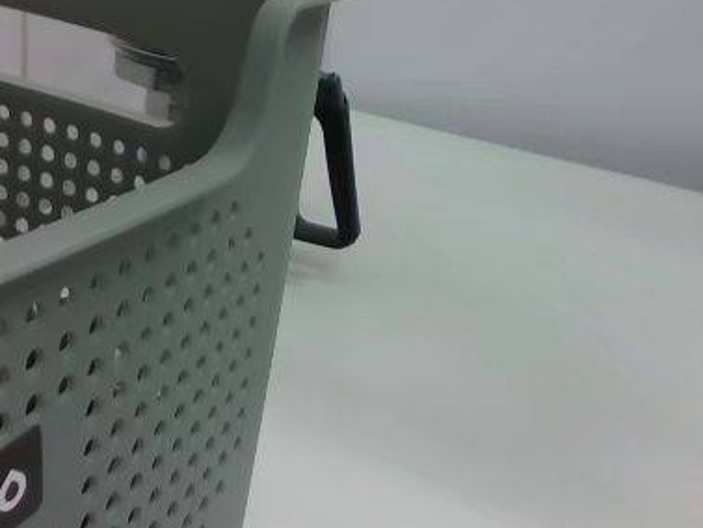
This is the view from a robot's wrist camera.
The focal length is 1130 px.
Operator: Say the depth of pixel (15, 140). Roughly is fine.
Robot: Roughly 41 cm from the viewpoint.
Operator: Can you tell me whether pixel (499, 404) or pixel (698, 166) is closer to the camera?
Robot: Pixel (499, 404), by the look of it.
Operator: Now determine: pixel (555, 108) or pixel (47, 270), which is farther from the camera?
Robot: The farther one is pixel (555, 108).
